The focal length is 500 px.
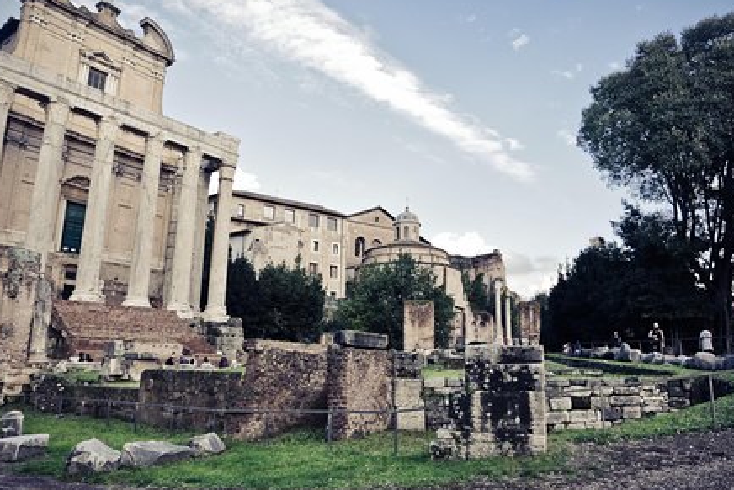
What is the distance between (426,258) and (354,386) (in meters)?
43.8

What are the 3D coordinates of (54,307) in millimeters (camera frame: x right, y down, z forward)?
(-13796, 2793, 23438)

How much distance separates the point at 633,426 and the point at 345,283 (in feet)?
173

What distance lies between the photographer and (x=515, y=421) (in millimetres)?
6605

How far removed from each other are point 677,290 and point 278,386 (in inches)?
835

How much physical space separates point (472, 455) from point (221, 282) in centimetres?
2851

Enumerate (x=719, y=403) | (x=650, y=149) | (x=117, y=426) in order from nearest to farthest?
(x=719, y=403) < (x=117, y=426) < (x=650, y=149)

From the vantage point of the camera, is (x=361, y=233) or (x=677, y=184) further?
(x=361, y=233)

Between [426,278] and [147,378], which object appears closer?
[147,378]

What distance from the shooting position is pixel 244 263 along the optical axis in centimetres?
3876

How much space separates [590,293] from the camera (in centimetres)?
3075

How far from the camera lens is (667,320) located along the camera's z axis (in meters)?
25.0

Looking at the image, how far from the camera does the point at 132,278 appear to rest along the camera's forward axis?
29.4 metres

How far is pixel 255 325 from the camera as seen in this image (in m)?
35.6

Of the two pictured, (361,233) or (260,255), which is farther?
(361,233)

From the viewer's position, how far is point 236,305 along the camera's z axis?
3654 centimetres

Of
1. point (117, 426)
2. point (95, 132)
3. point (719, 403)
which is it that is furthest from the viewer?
point (95, 132)

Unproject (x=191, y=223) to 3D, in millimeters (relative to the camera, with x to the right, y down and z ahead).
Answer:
(-11181, -1374, 33174)

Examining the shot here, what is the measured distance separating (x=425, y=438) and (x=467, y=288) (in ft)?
167

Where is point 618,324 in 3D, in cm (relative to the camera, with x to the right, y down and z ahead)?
(1456, 460, 2798)

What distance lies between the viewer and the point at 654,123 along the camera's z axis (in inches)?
840

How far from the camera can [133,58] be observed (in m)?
36.4

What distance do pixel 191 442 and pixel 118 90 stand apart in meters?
33.0
